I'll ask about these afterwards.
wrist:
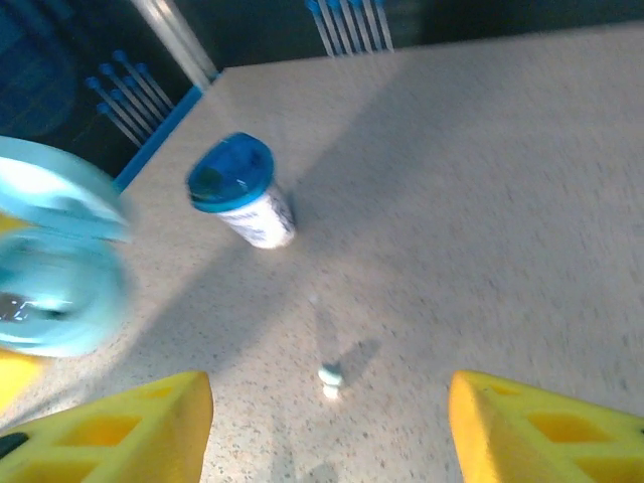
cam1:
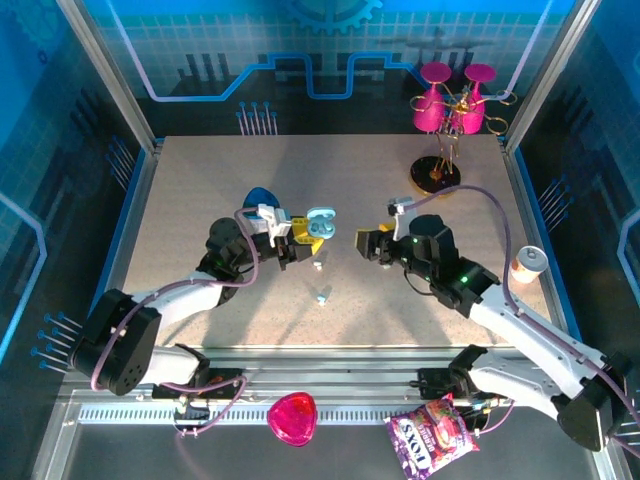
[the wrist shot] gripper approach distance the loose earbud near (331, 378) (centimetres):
17.7
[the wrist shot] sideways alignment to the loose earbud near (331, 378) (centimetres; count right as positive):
0.4
